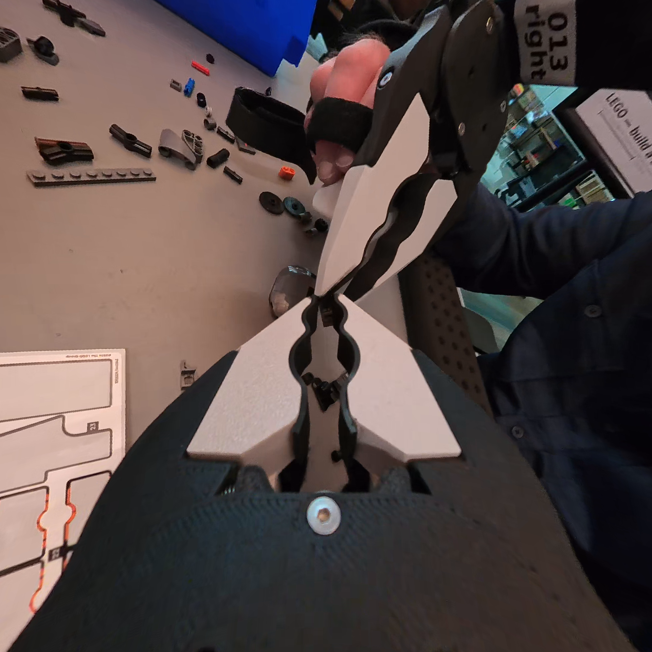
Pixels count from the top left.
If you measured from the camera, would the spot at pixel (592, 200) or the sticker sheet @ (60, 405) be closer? sticker sheet @ (60, 405)
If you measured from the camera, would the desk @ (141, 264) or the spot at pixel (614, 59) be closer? spot at pixel (614, 59)
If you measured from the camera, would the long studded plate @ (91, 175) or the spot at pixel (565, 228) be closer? long studded plate @ (91, 175)
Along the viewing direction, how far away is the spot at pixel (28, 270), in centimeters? 13.3
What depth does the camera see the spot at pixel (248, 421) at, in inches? 2.8
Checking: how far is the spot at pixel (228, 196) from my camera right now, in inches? 8.9
